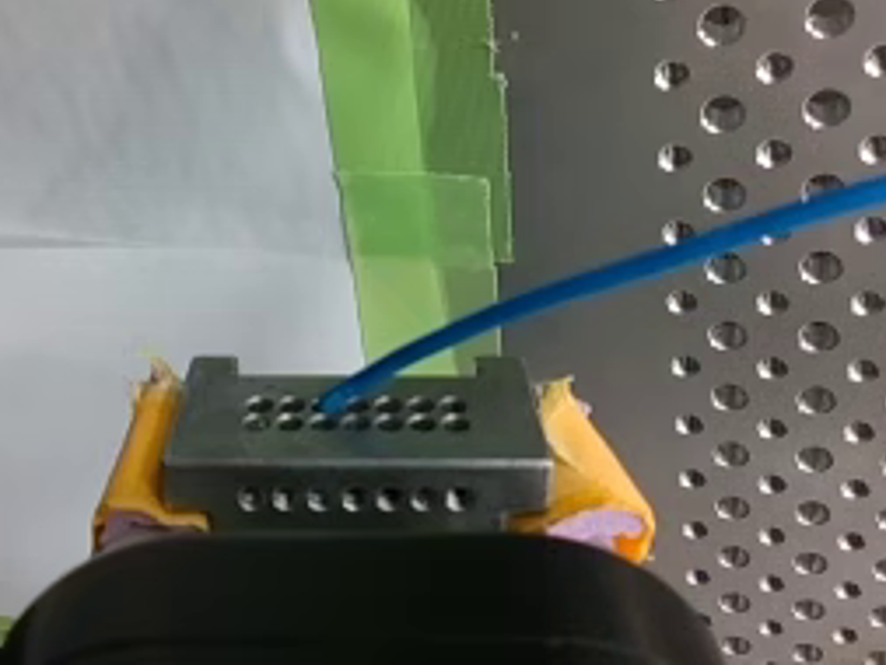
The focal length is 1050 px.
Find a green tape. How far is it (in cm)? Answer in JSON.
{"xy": [414, 89], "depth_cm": 24.5}
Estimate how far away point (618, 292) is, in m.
0.263
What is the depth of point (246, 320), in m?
0.312
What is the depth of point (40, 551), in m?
0.430
